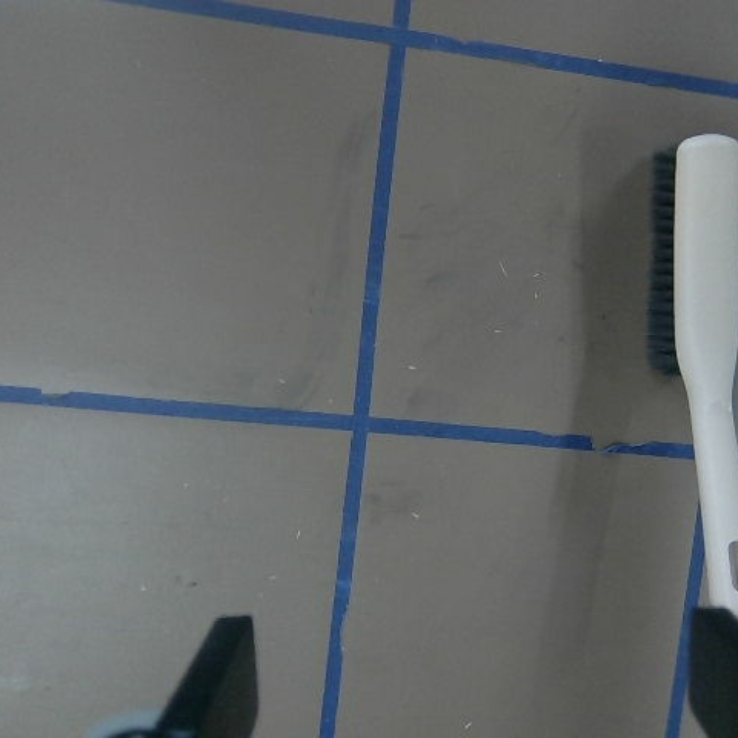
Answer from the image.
From the wrist camera view, how far is the beige brush at pixel (x=703, y=339) from the fingertips? Answer: 30.7 centimeters
